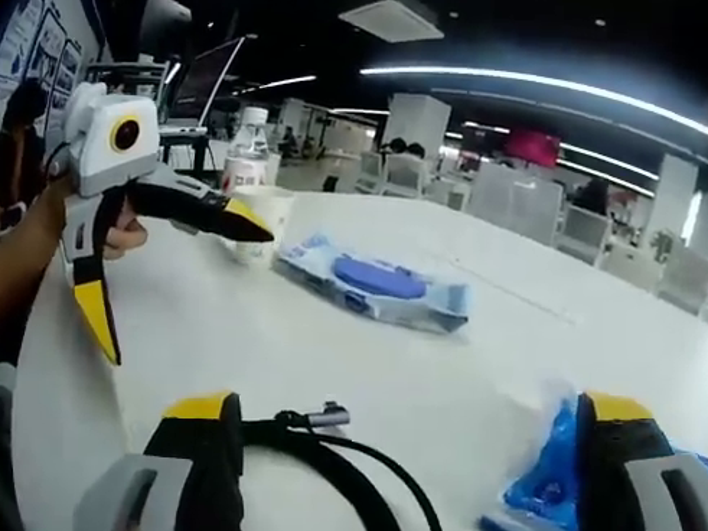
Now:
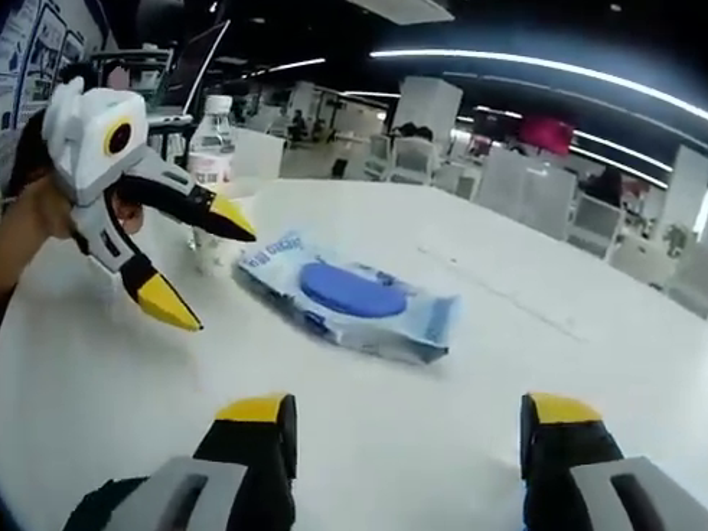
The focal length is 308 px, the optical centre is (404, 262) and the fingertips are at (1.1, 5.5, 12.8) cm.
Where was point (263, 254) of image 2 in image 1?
[299, 249]
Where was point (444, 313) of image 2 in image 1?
[460, 296]
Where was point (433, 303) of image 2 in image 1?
[448, 289]
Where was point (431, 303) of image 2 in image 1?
[446, 289]
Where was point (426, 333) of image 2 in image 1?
[447, 308]
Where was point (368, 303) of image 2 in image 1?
[396, 288]
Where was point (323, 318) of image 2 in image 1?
[364, 296]
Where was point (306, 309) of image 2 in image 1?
[347, 289]
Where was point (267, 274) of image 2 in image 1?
[307, 264]
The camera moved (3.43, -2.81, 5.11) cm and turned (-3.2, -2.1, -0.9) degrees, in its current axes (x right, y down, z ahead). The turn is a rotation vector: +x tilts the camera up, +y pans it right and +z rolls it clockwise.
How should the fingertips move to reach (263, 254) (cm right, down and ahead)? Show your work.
Same point in image 1: (299, 249)
Lens distortion: too large to triangulate
Estimated depth ≈ 28.6 cm
Right of the camera ≈ -14.2 cm
Down from the camera ≈ -0.8 cm
From the fingertips = (right, down, depth) - fingertips = (-14.2, -0.8, 28.6) - (1.1, 5.5, 12.8) = (-15.3, -6.3, 15.8) cm
Between the fingers? no
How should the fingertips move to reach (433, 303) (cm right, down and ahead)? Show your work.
Same point in image 1: (448, 289)
Lens distortion: small
Without the rotation = (448, 289) rotated by (3.2, 2.1, 0.9) degrees = (459, 273)
Disparity in y = 273 - 303 = -30 px
Pixels from centre = 273 - 262 = 11 px
Depth = (focal length * move down - pixels from centre * move ahead) / disparity = (308 * (-2.81) - 11 * 5.11) / (-30) = (-865.48 - 56.21) / (-30) = -921.69 / (-30) = 30.7 cm
Right of the camera = (x - centre x) * depth / focal length = (433 - 404) * 30.7 / 308 = 2.9 cm
Down from the camera = (y - centre y) * depth / focal length = (303 - 262) * 30.7 / 308 = 4.1 cm
From the fingertips = (right, down, depth) - fingertips = (2.9, 4.1, 30.7) - (1.1, 5.5, 12.8) = (1.8, -1.4, 17.9) cm
Between the fingers? no
